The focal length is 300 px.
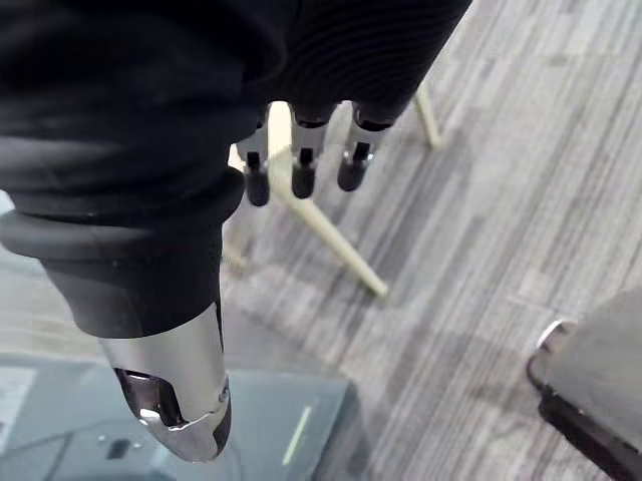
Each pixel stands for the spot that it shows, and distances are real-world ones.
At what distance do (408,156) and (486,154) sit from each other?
0.17 metres

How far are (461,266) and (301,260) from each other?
0.38 m

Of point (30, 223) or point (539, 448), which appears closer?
point (30, 223)

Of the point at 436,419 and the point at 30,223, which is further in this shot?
the point at 436,419

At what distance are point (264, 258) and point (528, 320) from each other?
2.027ft

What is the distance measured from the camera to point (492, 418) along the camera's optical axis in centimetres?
46.3

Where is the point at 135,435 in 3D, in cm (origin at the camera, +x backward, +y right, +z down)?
(-27.9, -16.0, 16.6)

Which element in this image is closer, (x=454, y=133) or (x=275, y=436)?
(x=275, y=436)

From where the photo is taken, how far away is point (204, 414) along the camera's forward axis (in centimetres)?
8.1

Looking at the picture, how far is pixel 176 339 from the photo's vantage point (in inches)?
2.41

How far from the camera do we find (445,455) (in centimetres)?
47.9

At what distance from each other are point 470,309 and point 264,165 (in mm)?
527

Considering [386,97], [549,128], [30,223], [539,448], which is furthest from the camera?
[549,128]

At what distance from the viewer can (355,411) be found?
0.58 metres

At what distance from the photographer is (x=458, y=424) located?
19.01 inches

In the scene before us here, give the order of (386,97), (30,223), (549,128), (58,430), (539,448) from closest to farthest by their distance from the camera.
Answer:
(30,223) → (386,97) → (58,430) → (539,448) → (549,128)

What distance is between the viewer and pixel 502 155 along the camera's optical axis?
602 millimetres

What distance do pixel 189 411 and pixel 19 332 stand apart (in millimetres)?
277

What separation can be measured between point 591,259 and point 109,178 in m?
0.62

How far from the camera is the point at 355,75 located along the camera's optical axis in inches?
2.42

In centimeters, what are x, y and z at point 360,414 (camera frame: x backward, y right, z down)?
(-57.3, 9.2, 30.1)

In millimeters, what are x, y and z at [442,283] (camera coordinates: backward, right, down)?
(-576, 248, 55)

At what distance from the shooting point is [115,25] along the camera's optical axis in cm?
3.2
